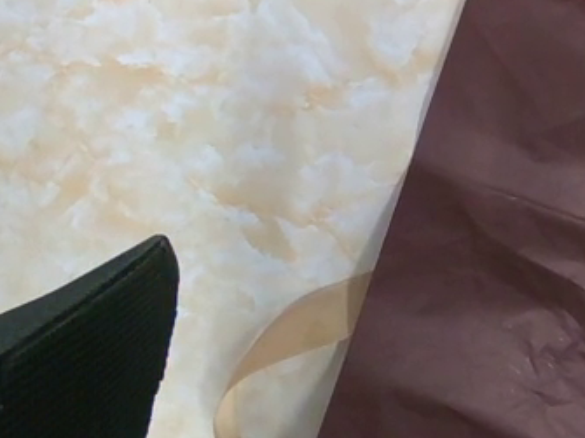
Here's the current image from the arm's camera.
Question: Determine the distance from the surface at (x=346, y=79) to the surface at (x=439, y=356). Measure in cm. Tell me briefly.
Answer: Just about 13.8 centimetres.

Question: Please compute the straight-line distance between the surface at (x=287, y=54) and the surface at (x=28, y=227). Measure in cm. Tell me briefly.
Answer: Approximately 14.9 centimetres.

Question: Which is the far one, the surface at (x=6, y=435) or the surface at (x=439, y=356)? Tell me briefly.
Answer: The surface at (x=439, y=356), I'd say.

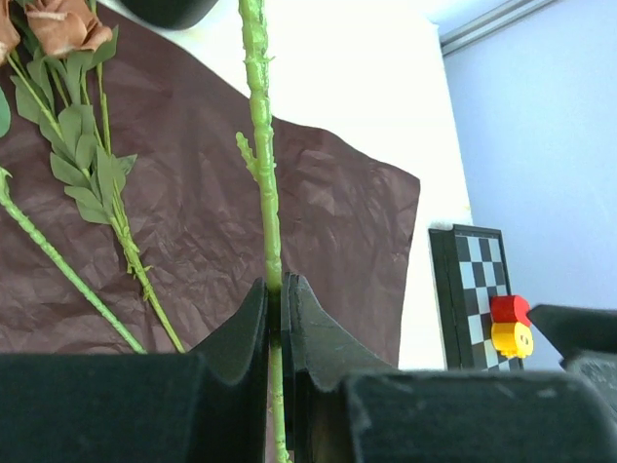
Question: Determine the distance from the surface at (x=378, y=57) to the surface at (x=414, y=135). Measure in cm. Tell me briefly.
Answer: Just about 12.0 centimetres.

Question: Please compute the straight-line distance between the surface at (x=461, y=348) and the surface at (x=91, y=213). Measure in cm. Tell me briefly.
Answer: Approximately 47.7 centimetres.

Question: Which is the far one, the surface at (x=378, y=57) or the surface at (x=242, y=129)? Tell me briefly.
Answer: The surface at (x=378, y=57), I'd say.

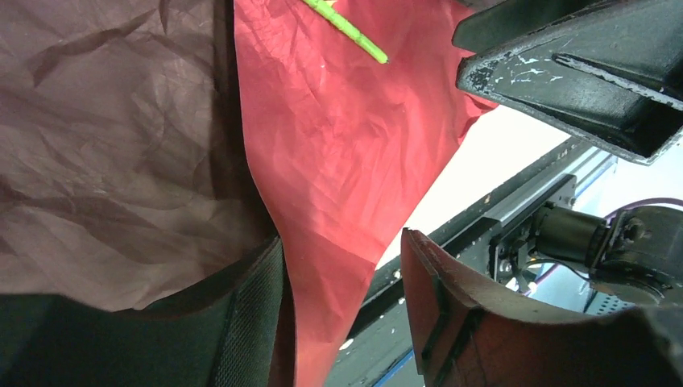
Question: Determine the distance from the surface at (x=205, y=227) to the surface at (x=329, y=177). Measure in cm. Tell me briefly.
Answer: Just about 6.2 centimetres.

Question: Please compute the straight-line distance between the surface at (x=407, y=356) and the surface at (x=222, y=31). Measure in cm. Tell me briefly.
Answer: Approximately 27.8 centimetres.

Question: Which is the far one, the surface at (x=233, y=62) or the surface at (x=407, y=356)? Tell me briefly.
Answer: The surface at (x=407, y=356), I'd say.

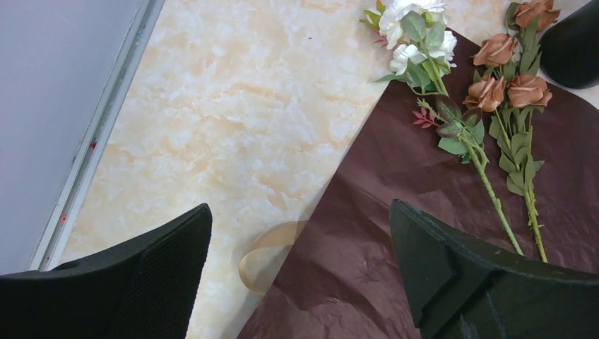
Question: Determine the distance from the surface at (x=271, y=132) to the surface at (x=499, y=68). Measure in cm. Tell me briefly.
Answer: Just about 30.7 centimetres.

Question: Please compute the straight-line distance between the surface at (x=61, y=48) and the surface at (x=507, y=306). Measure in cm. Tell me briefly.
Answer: Approximately 43.6 centimetres.

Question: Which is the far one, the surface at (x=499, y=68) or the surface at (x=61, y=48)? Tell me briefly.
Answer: The surface at (x=499, y=68), I'd say.

